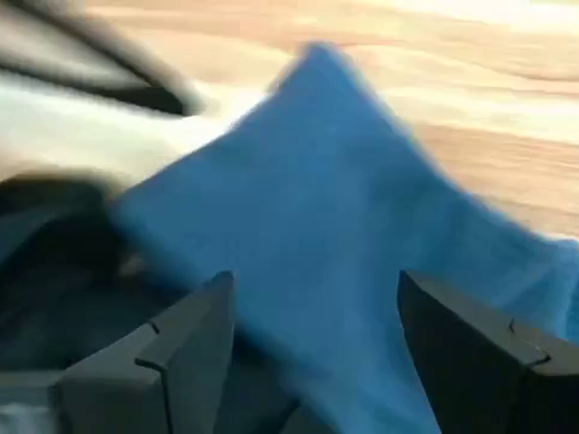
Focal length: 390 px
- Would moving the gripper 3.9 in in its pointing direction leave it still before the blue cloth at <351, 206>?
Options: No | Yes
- No
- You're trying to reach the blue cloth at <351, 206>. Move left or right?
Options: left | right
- right
